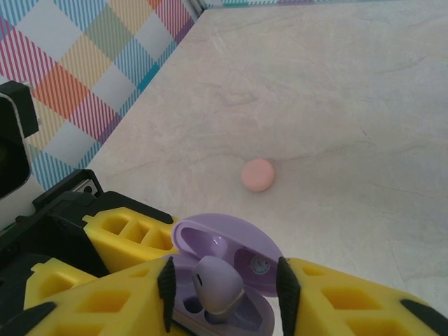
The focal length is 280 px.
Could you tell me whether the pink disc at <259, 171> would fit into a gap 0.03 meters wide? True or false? False.
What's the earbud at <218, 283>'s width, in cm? 1.6 centimeters wide.
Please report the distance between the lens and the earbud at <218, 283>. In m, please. It's 0.091 meters away.
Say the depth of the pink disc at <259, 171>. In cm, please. Its depth is about 39.1 centimeters.
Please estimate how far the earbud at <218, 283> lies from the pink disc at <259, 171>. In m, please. My estimate is 0.308 meters.
